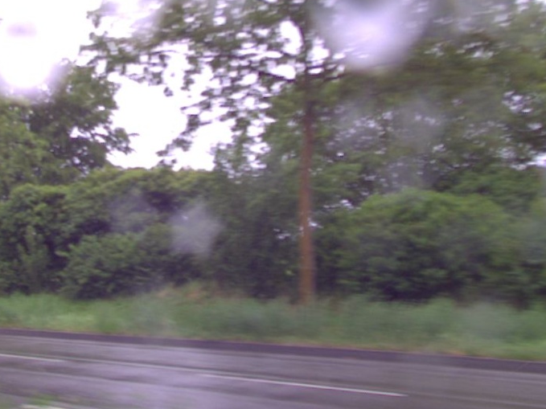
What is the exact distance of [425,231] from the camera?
22101 mm

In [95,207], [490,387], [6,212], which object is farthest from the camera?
[6,212]

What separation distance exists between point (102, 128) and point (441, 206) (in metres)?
22.3

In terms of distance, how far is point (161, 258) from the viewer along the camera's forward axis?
92.6ft

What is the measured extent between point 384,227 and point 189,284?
8338 millimetres

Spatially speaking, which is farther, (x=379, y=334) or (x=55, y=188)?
(x=55, y=188)

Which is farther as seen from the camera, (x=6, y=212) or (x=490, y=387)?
(x=6, y=212)

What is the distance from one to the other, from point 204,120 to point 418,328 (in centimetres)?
765

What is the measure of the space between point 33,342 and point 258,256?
9.09 metres

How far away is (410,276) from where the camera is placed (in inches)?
878

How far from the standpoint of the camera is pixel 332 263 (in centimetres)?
2435

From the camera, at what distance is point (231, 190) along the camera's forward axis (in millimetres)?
24297

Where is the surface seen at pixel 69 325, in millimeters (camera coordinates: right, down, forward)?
(-4742, 2717, 18138)

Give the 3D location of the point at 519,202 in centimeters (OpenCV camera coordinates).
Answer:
(768, -1, 2677)

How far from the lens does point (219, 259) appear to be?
2478 centimetres

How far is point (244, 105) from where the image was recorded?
1937 centimetres

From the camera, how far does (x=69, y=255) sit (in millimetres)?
30364

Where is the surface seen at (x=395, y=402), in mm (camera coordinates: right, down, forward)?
(2005, 3229, 13608)

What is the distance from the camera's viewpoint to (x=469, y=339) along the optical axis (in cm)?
1262

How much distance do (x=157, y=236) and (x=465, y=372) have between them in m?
18.1

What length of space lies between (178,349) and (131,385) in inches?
188

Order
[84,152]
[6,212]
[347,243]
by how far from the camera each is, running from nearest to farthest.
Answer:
[347,243]
[6,212]
[84,152]
